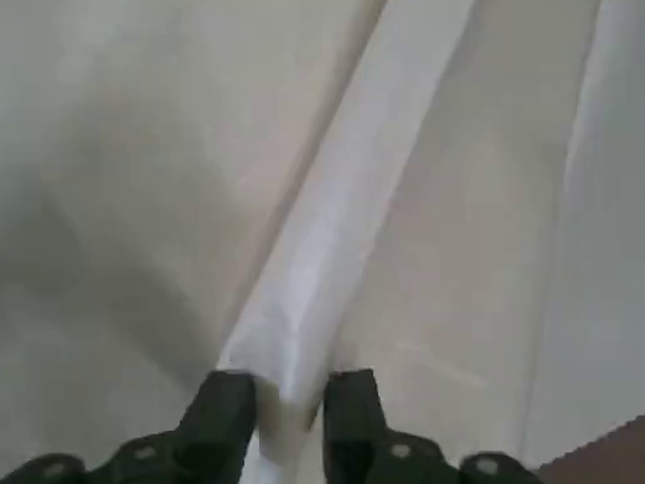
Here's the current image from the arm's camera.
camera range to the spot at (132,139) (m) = 0.151
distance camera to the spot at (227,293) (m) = 0.170
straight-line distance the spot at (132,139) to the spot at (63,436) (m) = 0.105
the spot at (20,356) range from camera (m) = 0.154
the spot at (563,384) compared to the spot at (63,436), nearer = spot at (63,436)
